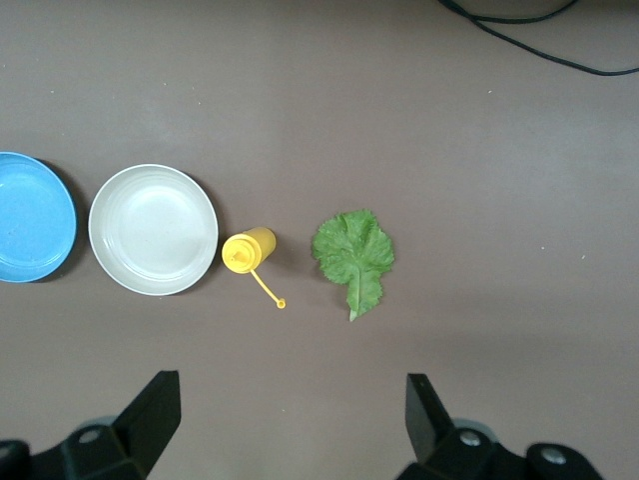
Viewing this photo the right way up, on which side of the green lettuce leaf does the yellow squeeze bottle located at column 247, row 249 appear: left or right? left
To push the green lettuce leaf closer to the yellow squeeze bottle located at column 247, row 249, which way in the camera image should the gripper shove it, left or right? left
